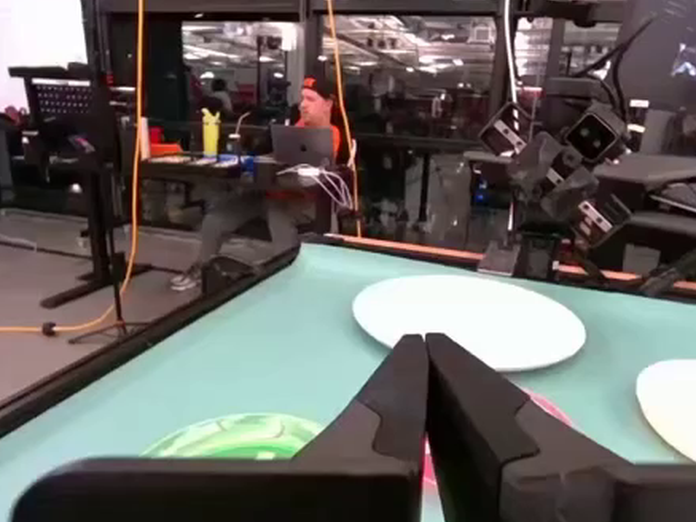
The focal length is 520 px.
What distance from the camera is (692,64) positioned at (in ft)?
3.438

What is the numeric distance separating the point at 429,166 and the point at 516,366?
139.75 inches

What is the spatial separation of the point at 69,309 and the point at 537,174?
8.908 ft

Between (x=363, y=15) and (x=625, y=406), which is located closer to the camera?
(x=625, y=406)

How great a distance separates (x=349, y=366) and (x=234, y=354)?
116mm

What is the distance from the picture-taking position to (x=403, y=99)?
12.659 feet

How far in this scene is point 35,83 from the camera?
7.452 feet

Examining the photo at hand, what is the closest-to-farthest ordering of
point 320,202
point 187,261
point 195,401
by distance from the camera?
1. point 195,401
2. point 320,202
3. point 187,261

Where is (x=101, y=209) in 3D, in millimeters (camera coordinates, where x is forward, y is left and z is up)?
(2846, 1333, 280)

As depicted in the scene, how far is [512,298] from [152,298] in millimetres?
2575

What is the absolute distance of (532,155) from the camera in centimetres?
55.0

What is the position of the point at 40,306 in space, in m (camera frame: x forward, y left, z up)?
(2.722, 1.586, -0.235)

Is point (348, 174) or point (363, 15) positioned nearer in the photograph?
point (348, 174)

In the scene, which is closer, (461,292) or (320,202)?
(461,292)

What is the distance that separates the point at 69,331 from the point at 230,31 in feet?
7.932

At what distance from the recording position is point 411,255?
0.834 meters

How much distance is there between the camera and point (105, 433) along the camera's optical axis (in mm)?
392

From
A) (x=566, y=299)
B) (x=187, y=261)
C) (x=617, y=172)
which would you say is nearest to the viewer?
(x=566, y=299)

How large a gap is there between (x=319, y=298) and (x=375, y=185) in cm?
342.7

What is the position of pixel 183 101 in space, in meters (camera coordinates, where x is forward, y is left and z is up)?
(3.935, 1.230, 1.203)

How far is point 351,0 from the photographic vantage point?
12.267ft

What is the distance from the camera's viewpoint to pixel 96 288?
295.4cm

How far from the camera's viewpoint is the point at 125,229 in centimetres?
353.8
